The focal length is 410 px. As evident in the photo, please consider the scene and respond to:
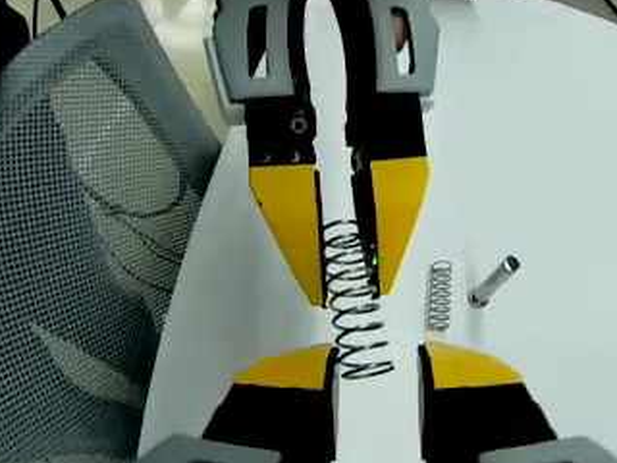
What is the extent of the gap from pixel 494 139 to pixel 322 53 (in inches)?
8.60

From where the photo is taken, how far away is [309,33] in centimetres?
46.0

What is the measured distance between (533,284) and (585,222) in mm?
102

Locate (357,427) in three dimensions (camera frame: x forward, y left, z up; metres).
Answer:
(0.237, -0.026, -0.126)

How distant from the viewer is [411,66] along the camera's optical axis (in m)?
0.128

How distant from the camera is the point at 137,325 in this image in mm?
306

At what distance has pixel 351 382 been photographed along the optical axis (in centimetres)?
25.2

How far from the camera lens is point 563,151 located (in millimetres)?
374

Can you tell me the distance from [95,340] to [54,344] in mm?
36

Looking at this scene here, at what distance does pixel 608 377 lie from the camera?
24.5 cm

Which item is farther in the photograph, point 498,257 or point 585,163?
point 585,163

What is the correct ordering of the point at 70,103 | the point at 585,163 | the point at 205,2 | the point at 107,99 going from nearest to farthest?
the point at 70,103 → the point at 107,99 → the point at 585,163 → the point at 205,2

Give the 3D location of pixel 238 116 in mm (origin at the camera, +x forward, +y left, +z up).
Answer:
(131, 24, 37)

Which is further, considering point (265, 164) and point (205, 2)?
point (205, 2)

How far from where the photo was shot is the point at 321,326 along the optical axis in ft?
0.894

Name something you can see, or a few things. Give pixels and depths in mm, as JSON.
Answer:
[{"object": "short metal pin", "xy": [496, 280], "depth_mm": 249}]

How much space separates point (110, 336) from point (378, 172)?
0.250m

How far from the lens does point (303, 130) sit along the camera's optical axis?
0.128m
